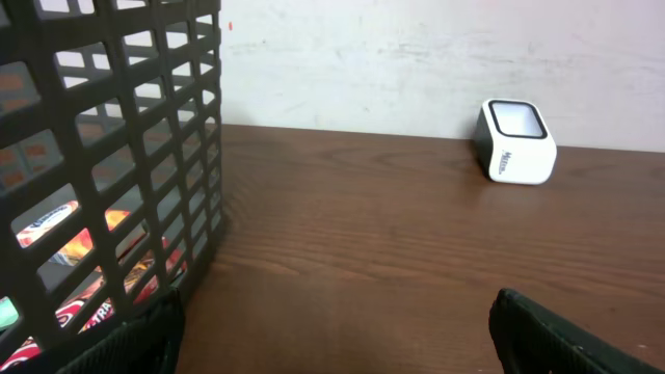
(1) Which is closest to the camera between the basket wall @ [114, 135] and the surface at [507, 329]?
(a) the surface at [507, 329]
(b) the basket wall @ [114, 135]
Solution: (a) the surface at [507, 329]
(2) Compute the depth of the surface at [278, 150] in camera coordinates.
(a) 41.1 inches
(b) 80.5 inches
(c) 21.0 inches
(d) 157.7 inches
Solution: (c) 21.0 inches
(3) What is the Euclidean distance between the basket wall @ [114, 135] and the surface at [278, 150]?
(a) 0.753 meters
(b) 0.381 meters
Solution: (b) 0.381 meters
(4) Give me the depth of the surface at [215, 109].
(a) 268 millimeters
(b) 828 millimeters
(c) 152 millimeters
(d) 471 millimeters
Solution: (a) 268 millimeters
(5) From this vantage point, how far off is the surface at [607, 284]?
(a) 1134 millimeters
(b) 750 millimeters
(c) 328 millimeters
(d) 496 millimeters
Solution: (c) 328 millimeters
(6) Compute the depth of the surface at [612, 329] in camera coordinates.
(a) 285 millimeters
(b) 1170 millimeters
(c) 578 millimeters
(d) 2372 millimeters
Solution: (a) 285 millimeters
